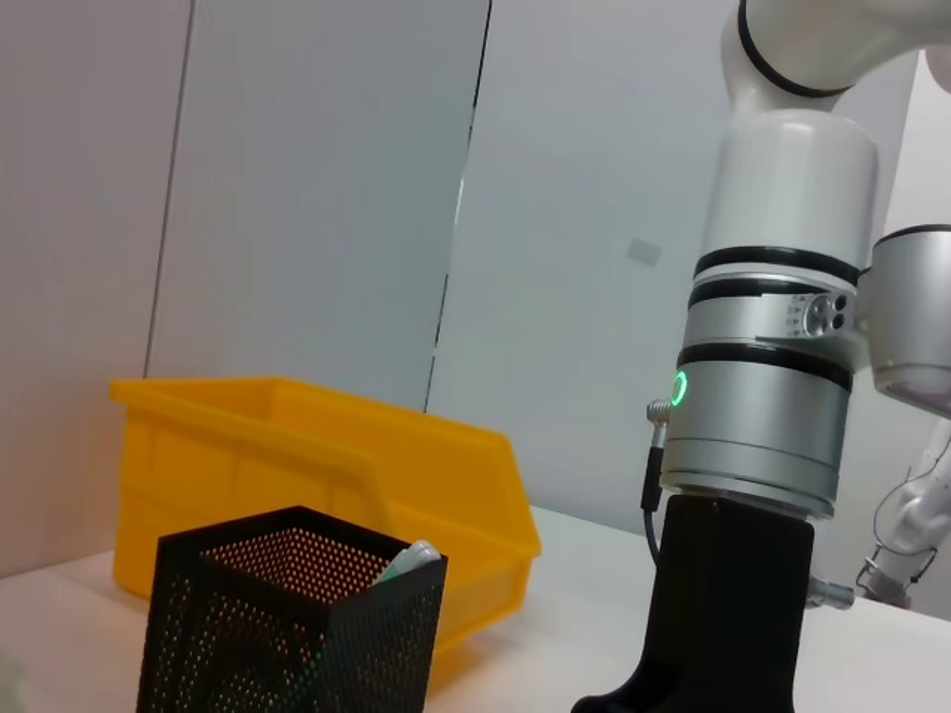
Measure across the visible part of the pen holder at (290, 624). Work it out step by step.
Real size ~ 9.9 cm
Opposite edges: (149, 609), (440, 609)
Apparent size = 440 - 149 = 291 px
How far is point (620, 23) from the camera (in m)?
0.88
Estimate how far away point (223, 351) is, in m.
0.65
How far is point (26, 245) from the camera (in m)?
0.49
